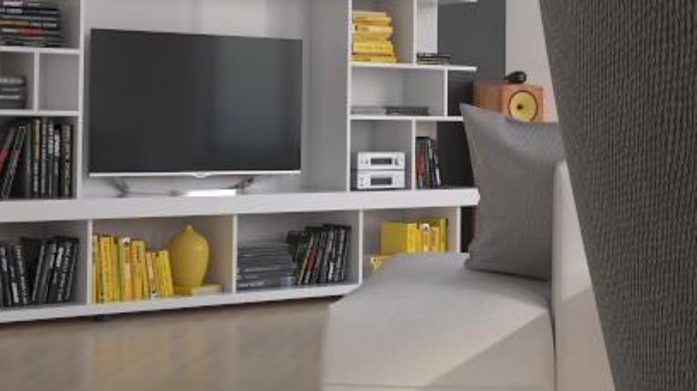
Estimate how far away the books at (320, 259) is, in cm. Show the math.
Endpoints: (325, 227), (315, 284)
Actual span ~ 27.0 cm
Apparent span = sqrt((325 - 315)**2 + (284 - 227)**2) = 58 px
Focal length ~ 1510 px
Distance = focal length * actual span / apparent span = 1510 * 27.0 / 58 = 702.9 cm
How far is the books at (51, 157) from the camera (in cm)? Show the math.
Endpoints: (51, 119), (52, 197)
Actual span ~ 32.1 cm
Apparent span = sqrt((52 - 51)**2 + (197 - 119)**2) = 78 px
Distance = focal length * actual span / apparent span = 1510 * 32.1 / 78 = 621.4 cm
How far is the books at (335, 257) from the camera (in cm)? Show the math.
Endpoints: (337, 224), (337, 283)
Actual span ~ 27.4 cm
Apparent span = 283 - 224 = 59 px
Distance = focal length * actual span / apparent span = 1510 * 27.4 / 59 = 701.3 cm
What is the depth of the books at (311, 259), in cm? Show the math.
Endpoints: (316, 226), (311, 285)
Actual span ~ 27.1 cm
Apparent span = sqrt((316 - 311)**2 + (285 - 226)**2) = 59 px
Distance = focal length * actual span / apparent span = 1510 * 27.1 / 59 = 693.6 cm
